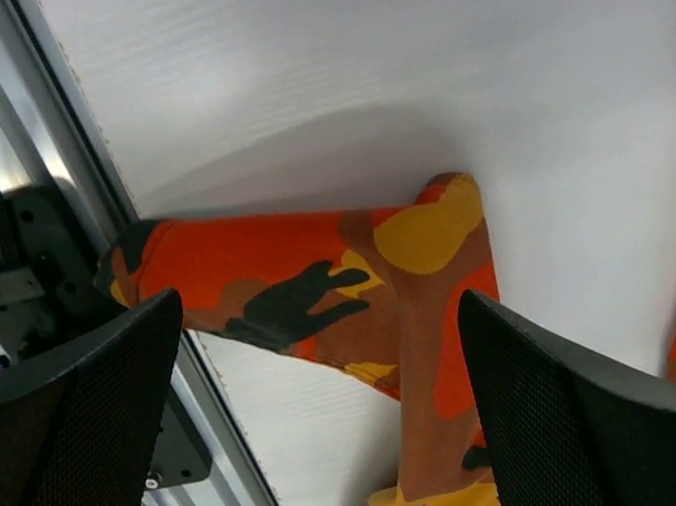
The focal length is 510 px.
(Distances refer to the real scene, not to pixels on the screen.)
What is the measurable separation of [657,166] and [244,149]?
0.595 feet

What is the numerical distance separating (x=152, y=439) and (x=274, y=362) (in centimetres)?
15.3

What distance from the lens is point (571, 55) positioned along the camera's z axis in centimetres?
20.2

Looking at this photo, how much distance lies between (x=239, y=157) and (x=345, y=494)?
0.757ft

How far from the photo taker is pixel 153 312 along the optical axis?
12.6 cm

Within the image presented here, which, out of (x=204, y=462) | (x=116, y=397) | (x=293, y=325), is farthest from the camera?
(x=204, y=462)

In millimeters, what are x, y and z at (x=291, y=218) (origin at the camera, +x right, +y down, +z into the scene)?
(-18, -14, 200)

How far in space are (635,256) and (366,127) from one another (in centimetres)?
14.5

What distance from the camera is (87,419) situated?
0.09m

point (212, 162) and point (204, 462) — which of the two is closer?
point (212, 162)

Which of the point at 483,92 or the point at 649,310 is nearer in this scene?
the point at 483,92

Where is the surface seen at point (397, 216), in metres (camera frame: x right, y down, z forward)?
(0.021, -0.013, 0.183)

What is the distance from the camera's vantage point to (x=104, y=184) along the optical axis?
0.783 ft

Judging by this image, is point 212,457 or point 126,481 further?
point 212,457

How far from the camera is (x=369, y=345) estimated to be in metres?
0.26

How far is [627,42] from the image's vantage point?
0.654 ft

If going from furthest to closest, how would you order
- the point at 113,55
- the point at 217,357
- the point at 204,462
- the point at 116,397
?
the point at 204,462, the point at 217,357, the point at 113,55, the point at 116,397

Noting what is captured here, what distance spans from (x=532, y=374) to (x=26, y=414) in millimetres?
89

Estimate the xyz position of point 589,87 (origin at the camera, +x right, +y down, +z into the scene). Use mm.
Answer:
(103, -68, 208)

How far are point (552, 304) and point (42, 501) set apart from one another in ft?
0.78

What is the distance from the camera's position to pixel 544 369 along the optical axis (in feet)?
0.32

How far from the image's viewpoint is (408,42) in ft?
0.66

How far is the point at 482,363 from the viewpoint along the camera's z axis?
135 mm
